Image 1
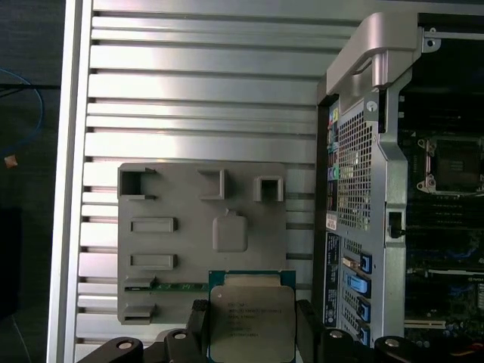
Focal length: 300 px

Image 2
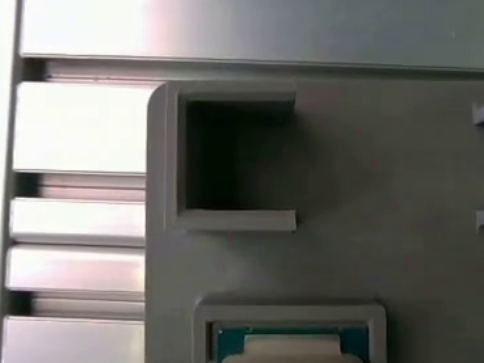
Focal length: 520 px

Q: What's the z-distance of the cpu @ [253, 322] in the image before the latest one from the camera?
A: 142 mm
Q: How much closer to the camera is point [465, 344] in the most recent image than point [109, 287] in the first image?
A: 229 mm
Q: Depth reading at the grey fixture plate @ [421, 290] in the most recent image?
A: 164 mm
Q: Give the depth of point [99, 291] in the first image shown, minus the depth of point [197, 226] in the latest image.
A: 260 mm
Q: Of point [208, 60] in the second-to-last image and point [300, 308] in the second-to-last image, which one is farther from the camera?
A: point [208, 60] in the second-to-last image
